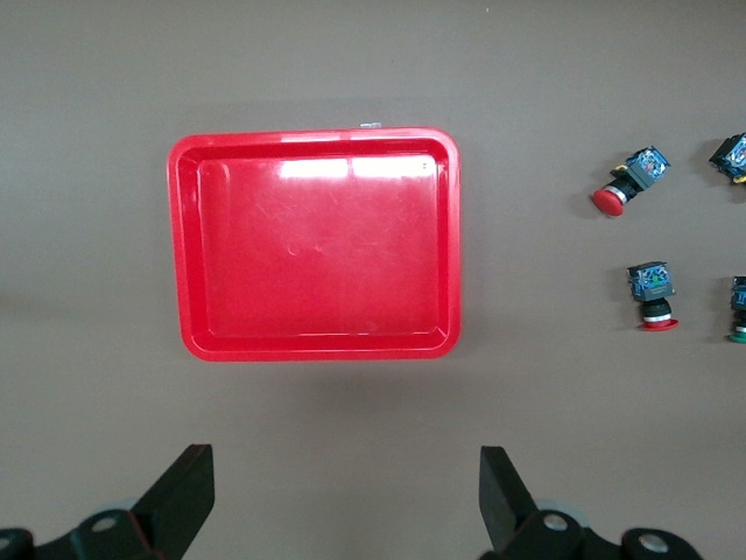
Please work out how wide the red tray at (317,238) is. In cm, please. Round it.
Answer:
33 centimeters
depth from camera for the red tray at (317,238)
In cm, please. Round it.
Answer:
55 centimeters
